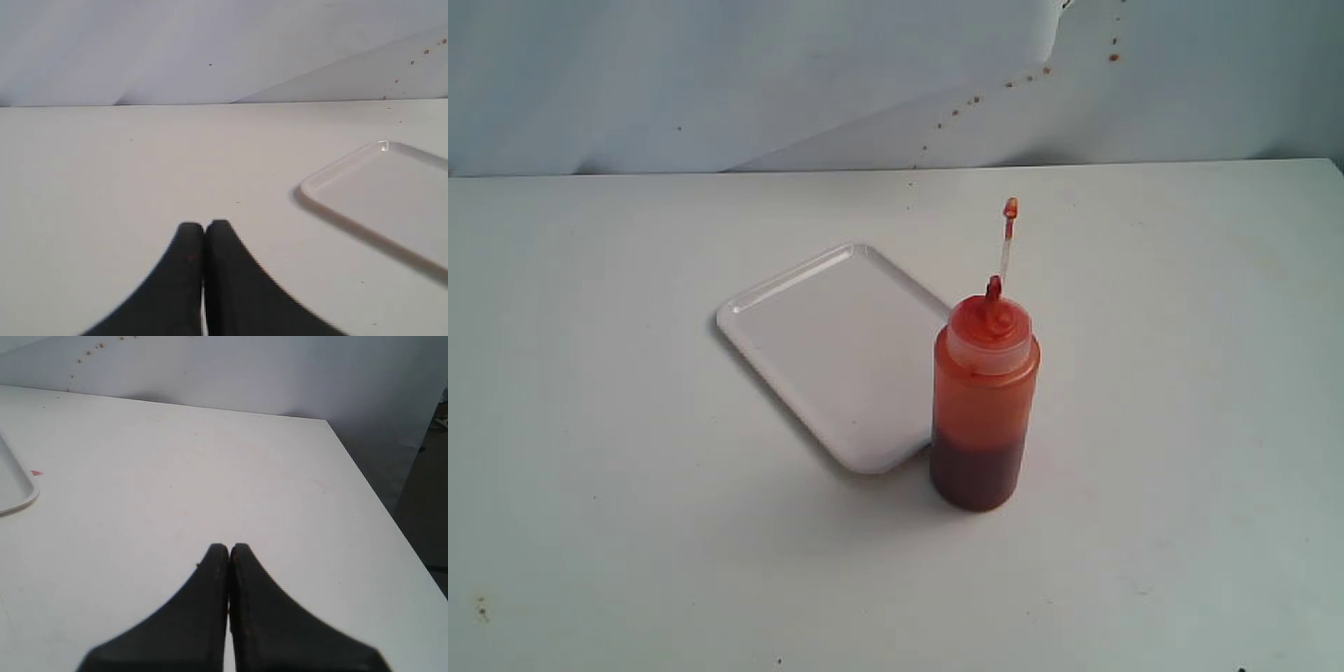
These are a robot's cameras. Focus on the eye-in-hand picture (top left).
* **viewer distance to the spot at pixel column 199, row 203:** 0.473 metres
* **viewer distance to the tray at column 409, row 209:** 0.474 metres
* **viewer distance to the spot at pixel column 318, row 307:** 0.360 metres
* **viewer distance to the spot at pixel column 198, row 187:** 0.500 metres
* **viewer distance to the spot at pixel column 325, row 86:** 0.703 metres
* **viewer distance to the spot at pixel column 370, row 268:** 0.400 metres
